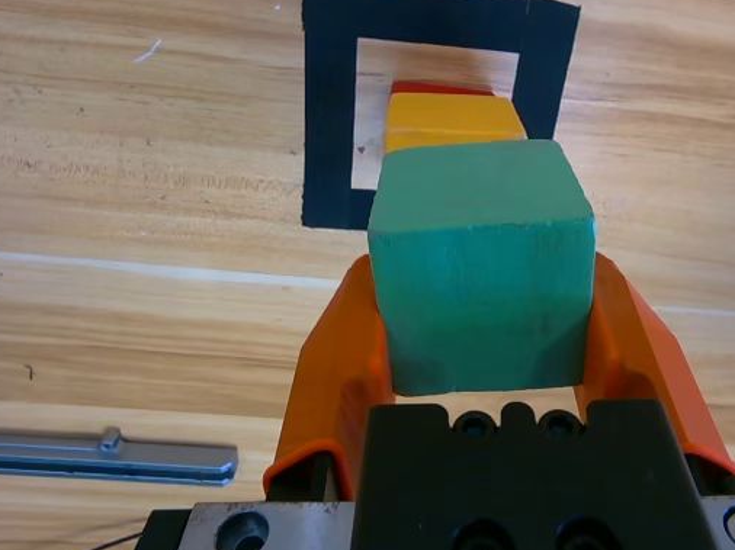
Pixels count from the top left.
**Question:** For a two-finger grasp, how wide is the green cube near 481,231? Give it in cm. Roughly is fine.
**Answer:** About 4 cm

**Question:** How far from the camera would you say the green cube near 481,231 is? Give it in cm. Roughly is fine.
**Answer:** About 10 cm

